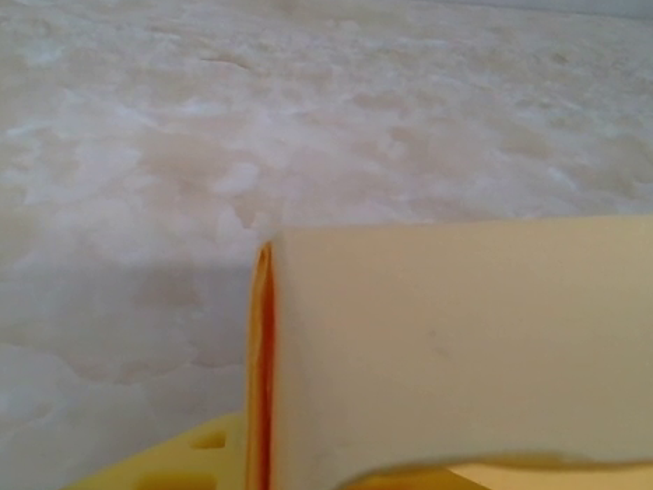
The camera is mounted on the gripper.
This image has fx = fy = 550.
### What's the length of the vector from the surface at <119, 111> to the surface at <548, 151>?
21.6 cm.

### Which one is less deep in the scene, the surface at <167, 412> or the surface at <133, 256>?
The surface at <167, 412>.

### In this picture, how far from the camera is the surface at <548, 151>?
29.4 cm.

